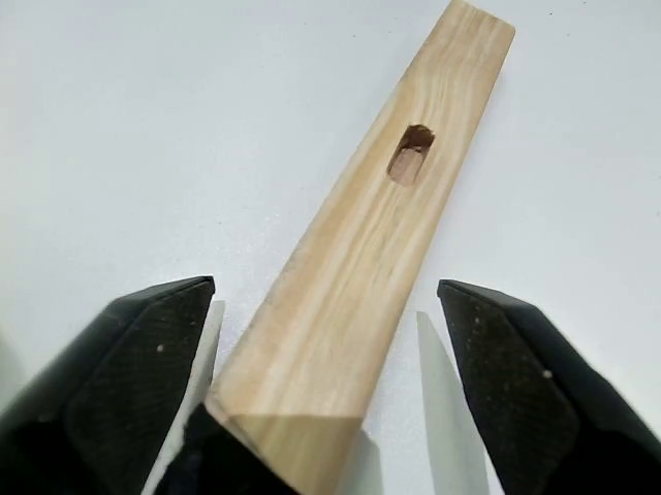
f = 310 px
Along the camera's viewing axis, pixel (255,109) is 139 mm out.
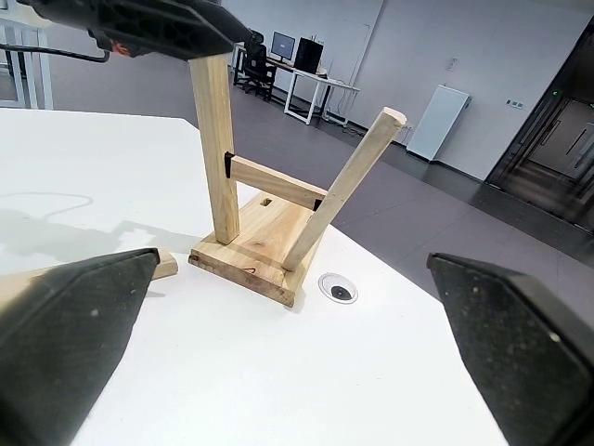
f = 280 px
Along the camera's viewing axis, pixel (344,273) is 419 mm out.
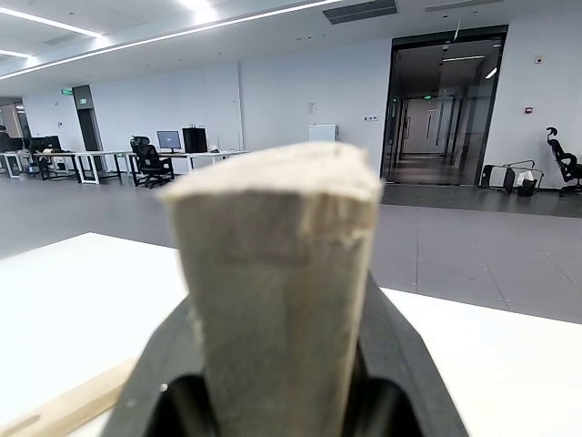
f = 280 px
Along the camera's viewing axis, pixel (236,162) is 60 mm out.
